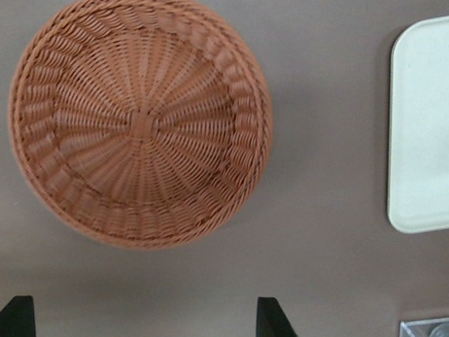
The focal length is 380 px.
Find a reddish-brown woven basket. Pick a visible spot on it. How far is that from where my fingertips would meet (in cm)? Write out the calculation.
Where the fingertips would meet: pixel (148, 302), depth ≈ 16.3 cm
Reddish-brown woven basket: pixel (140, 103), depth ≈ 44.9 cm
Forward = object depth - fingertip depth = 44.9 - 16.3 = 28.6 cm
Right of the fingertips ≈ -3.1 cm
Down from the fingertips ≈ -14.6 cm
Total distance = sqrt(forward^2 + right^2 + down^2) = sqrt(28.6^2 + (-3.1)^2 + (-14.6)^2) = 32.3 cm
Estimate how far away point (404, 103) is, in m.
0.451
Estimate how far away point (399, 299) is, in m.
0.553
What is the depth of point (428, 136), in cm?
46.5
